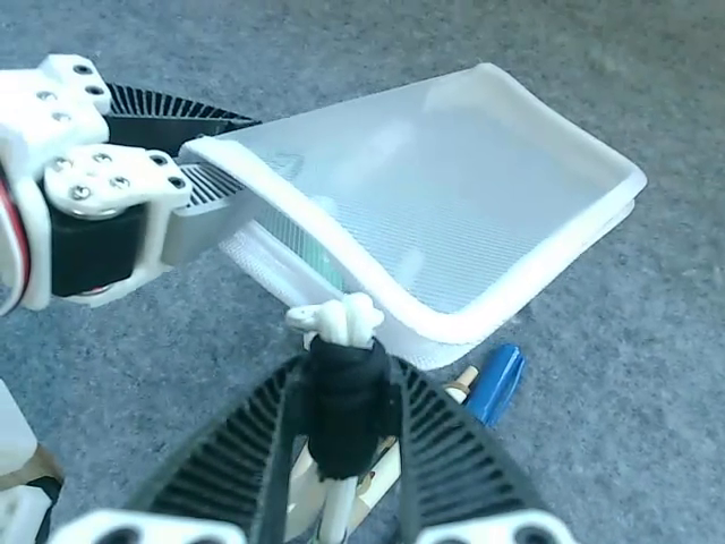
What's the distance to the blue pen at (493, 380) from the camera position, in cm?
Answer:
23.8 centimetres
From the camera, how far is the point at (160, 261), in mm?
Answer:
166 millimetres
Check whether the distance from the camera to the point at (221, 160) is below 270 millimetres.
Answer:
yes
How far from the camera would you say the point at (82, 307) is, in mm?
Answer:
266 millimetres
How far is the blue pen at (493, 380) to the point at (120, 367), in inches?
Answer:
7.1 inches
